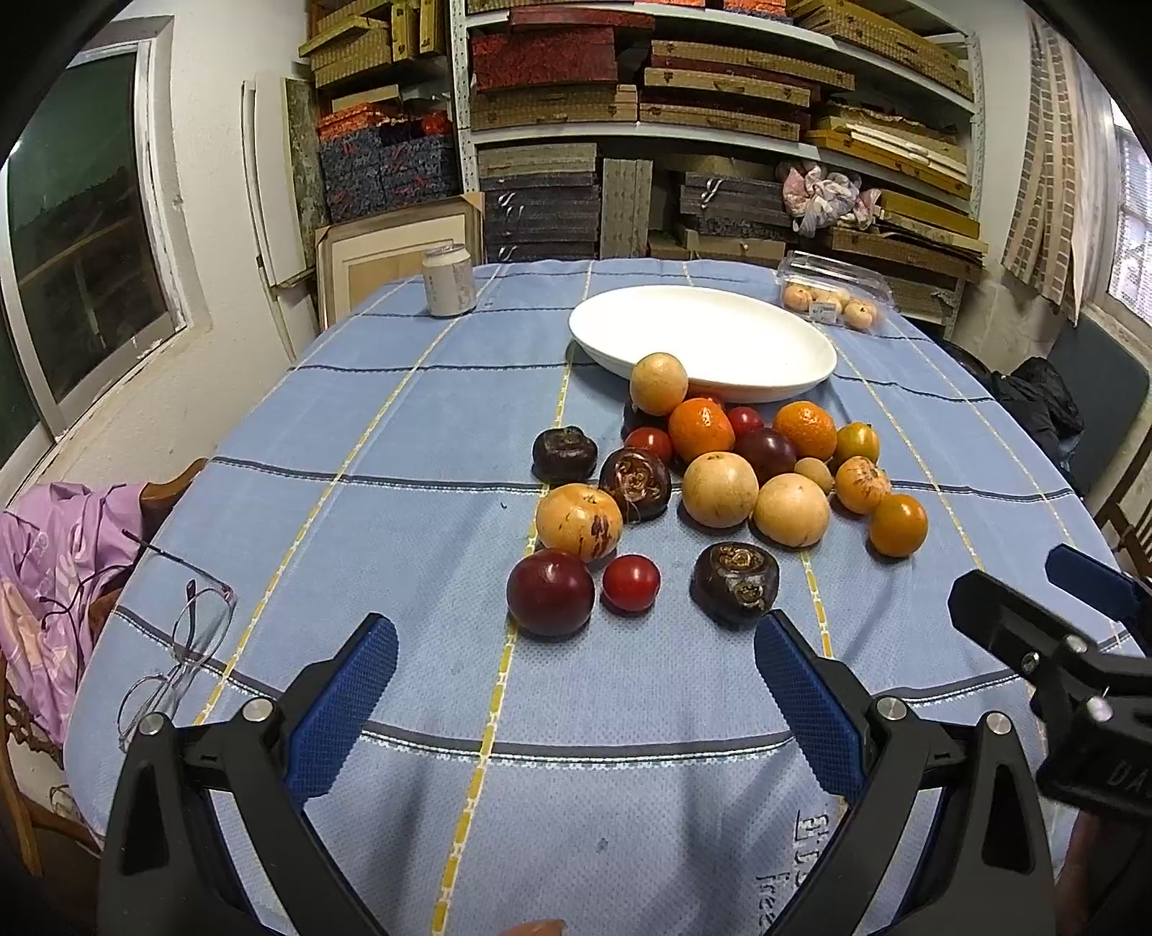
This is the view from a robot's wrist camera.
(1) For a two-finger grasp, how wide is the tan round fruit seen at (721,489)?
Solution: 0.043m
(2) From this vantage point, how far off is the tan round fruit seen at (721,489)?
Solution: 0.233m
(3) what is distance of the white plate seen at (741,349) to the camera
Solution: 0.418m
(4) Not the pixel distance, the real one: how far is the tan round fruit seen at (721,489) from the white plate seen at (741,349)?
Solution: 0.251m
